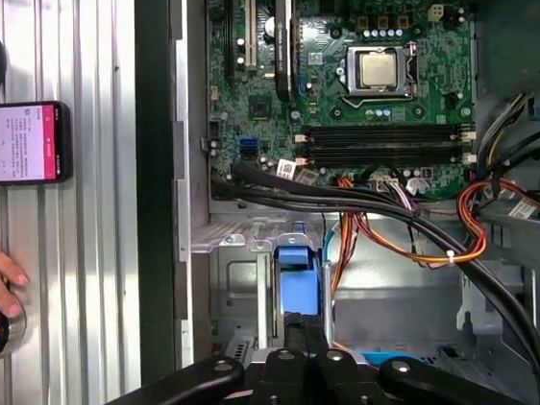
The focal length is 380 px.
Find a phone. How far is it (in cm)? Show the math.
Location: (23, 138)
Endpoints: (21, 103), (23, 183)
Apparent span = √((23 − 21)² + (183 − 103)²) = 80 px
Actual span ≈ 7.8 cm
Depth = focal length × actual span ÷ apparent span = 380 × 7.8 ÷ 80 = 37.0 cm
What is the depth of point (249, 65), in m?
0.340
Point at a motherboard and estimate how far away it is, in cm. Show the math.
Location: (341, 76)
Endpoints: (208, 71), (471, 71)
Apparent span = 471 − 208 = 263 px
Actual span ≈ 24.3 cm
Depth = focal length × actual span ÷ apparent span = 380 × 24.3 ÷ 263 = 35.1 cm
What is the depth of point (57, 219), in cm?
37.7
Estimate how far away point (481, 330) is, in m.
0.306
